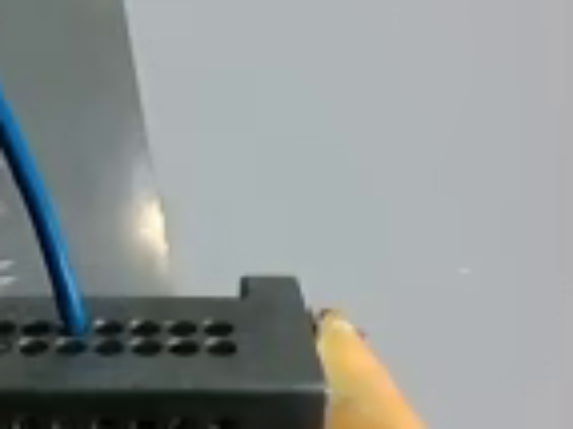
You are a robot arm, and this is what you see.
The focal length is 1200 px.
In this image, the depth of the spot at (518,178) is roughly 42.5 cm.
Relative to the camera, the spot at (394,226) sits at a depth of 40.7 cm.
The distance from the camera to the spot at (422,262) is 41.2 cm.
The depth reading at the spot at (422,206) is 41.1 cm.
